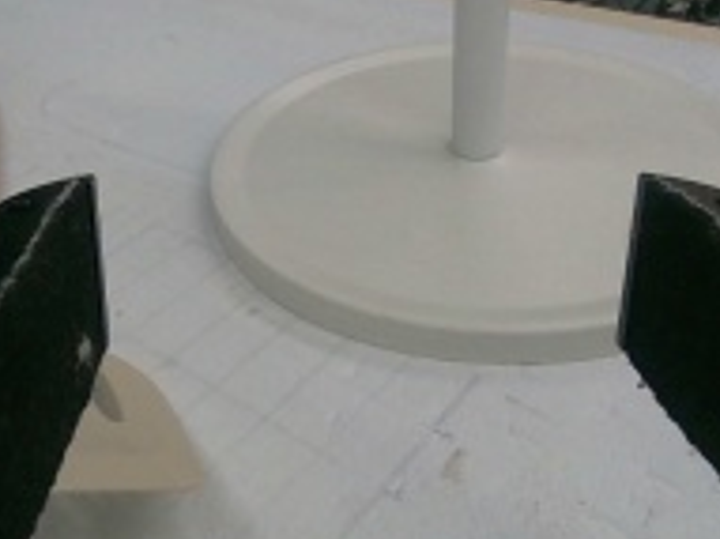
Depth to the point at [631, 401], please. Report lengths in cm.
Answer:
23.1 cm
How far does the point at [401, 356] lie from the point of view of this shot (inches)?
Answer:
9.7 in
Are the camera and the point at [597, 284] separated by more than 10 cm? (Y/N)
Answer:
Y
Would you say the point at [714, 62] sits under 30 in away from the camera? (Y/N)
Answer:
Y
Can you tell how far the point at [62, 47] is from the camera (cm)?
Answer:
45.4 cm
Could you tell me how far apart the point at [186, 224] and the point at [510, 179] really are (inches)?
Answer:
4.7 in
